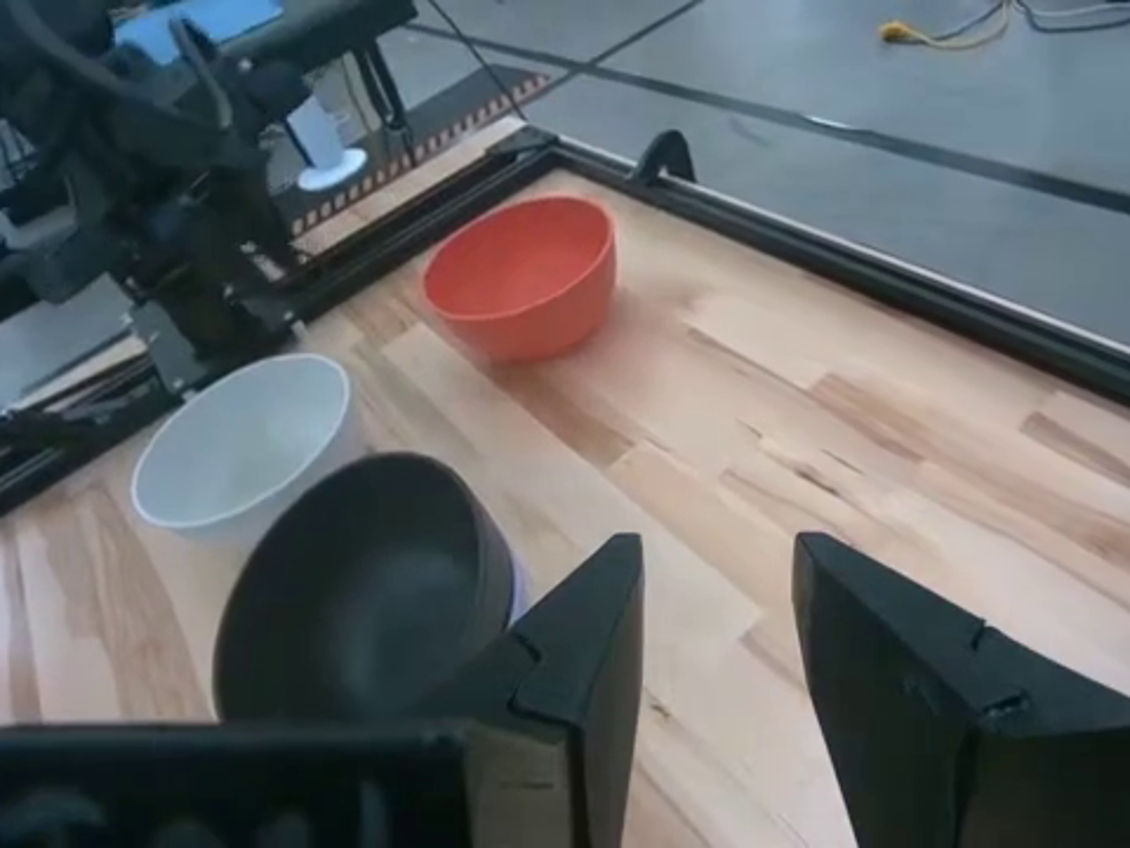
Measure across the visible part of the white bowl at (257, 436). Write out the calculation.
Actual size ≈ 15.0 cm
Opposite edges: (158, 526), (343, 368)
Size in the image = √((343 − 158)² + (526 − 368)²) = 243 px
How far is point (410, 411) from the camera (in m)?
0.586
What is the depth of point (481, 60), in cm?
341.3
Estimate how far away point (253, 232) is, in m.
0.483
